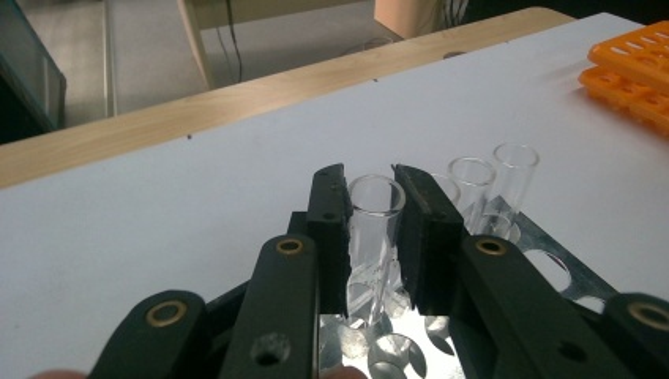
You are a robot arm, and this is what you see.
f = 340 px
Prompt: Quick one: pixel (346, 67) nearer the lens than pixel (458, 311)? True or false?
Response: False.

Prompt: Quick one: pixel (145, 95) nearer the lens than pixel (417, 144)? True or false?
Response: False.

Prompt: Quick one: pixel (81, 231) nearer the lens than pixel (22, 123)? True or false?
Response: True.

